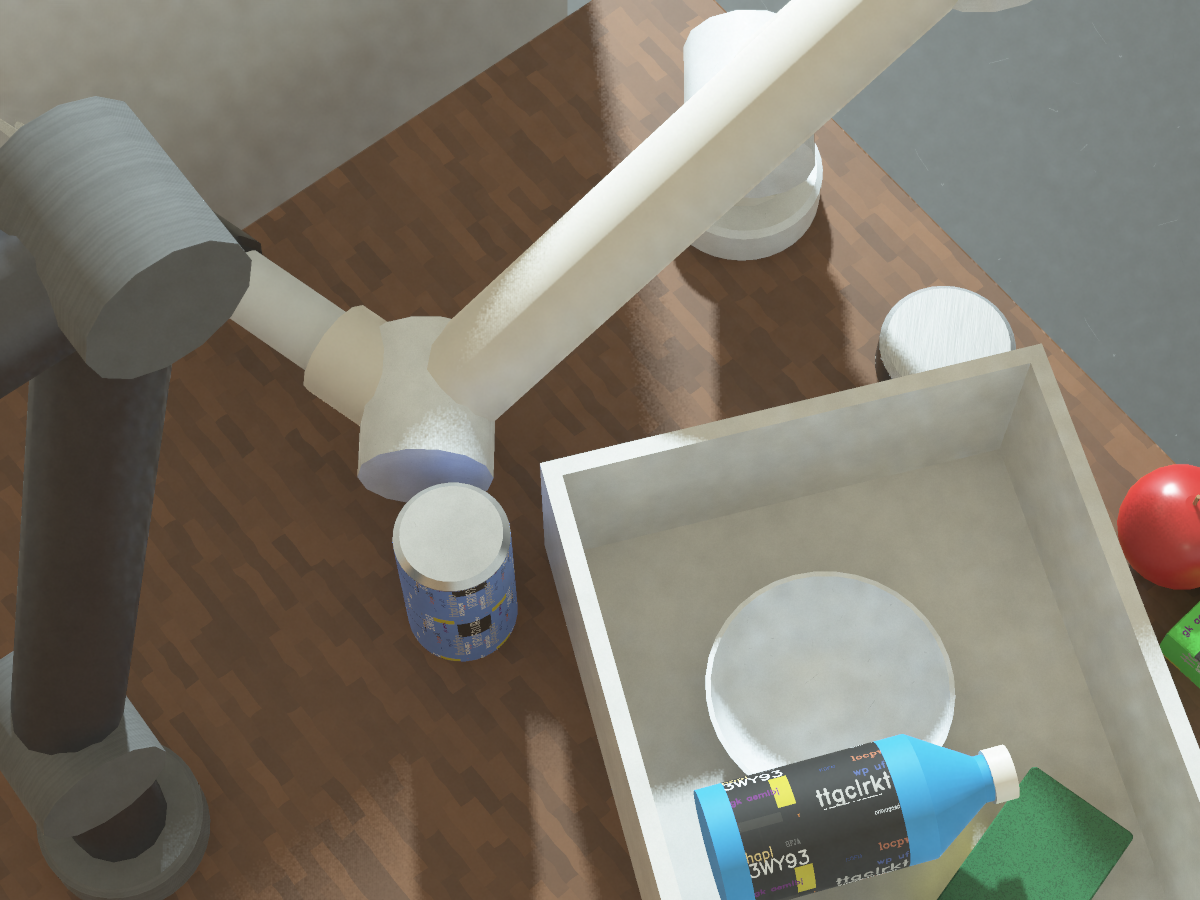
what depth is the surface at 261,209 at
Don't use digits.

One hundred seventy-seven centimetres

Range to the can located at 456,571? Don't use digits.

One hundred twenty-eight centimetres

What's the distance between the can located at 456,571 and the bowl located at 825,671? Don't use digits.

Twenty-four centimetres

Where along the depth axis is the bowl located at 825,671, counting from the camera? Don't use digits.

One hundred thirty-eight centimetres

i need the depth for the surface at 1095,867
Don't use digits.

One hundred thirty centimetres

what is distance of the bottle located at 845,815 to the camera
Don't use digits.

One hundred twenty-three centimetres

